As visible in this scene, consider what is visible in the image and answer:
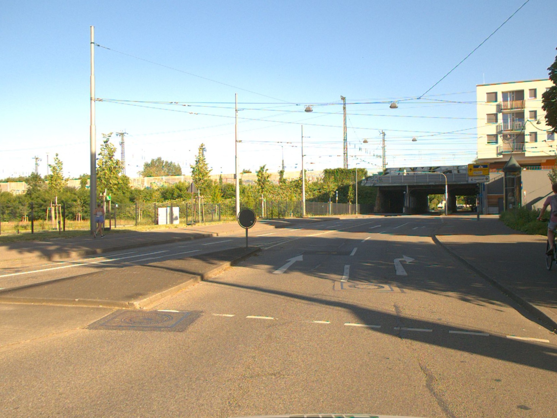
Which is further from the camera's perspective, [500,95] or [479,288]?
[500,95]

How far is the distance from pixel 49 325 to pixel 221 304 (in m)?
2.60

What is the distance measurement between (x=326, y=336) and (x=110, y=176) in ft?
96.0

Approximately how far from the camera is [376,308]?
28.0 ft

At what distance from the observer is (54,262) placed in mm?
20209

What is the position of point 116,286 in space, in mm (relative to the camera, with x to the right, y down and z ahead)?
(-3014, 1365, 10613)

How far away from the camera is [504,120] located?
76.5 m

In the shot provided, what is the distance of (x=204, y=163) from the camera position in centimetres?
4480

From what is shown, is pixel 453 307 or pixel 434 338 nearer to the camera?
pixel 434 338

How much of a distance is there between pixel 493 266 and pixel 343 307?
657cm

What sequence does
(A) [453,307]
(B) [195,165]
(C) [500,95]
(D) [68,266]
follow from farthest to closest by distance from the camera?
(C) [500,95], (B) [195,165], (D) [68,266], (A) [453,307]

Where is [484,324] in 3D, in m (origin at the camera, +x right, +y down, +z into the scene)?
(2.74, 1.47, 7.38)

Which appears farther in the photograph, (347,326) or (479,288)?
(479,288)

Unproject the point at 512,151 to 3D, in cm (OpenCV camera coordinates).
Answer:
(3259, -766, 7690)

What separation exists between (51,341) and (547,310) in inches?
262

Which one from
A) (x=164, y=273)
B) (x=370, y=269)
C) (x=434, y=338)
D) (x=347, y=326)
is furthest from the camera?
(x=370, y=269)

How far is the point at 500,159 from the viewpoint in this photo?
7676 centimetres

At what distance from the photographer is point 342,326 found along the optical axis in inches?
285

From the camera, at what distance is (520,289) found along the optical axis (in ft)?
32.6

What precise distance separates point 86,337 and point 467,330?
4.63m

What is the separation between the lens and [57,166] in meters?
47.7

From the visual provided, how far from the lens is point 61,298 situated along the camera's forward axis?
9.20 meters

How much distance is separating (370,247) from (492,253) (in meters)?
5.75
